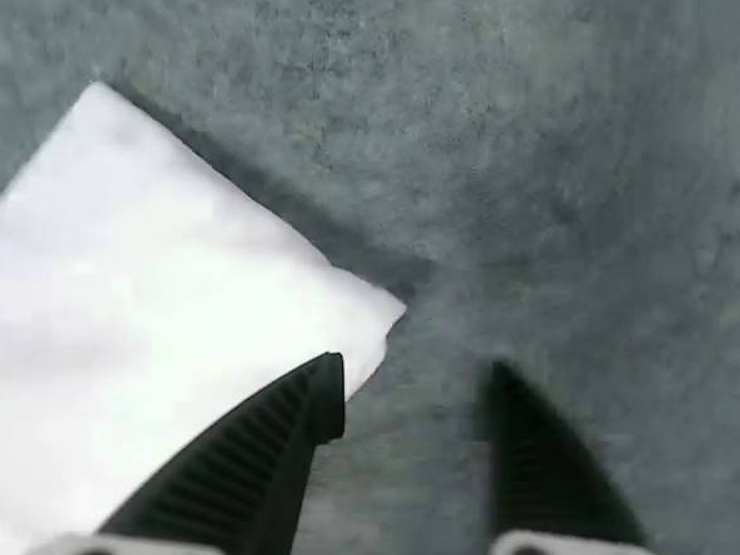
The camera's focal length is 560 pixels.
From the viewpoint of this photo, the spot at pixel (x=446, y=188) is 8.6 in away.
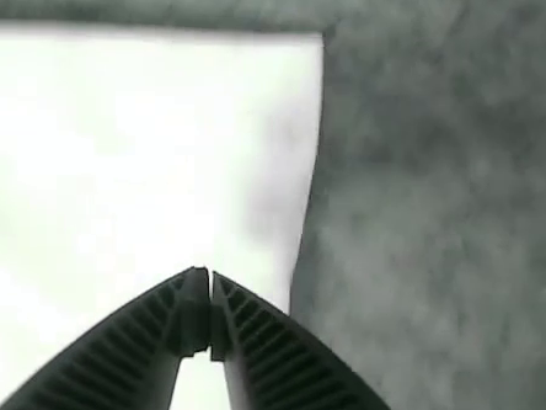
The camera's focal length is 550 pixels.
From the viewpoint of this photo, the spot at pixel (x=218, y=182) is 6.4 in away.
